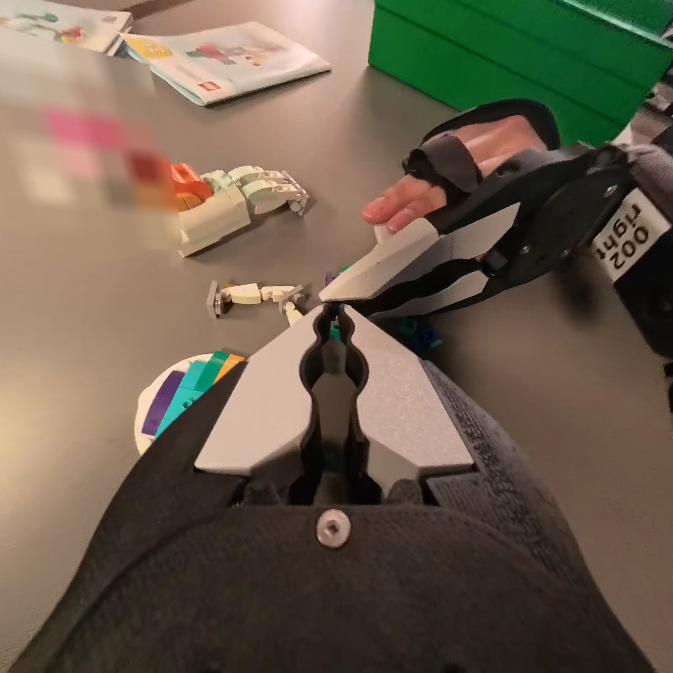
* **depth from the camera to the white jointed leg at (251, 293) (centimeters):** 16.9
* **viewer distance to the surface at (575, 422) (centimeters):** 17.9
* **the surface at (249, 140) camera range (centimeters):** 24.9
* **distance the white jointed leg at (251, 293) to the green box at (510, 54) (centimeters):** 34.8
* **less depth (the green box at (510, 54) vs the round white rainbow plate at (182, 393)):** round white rainbow plate
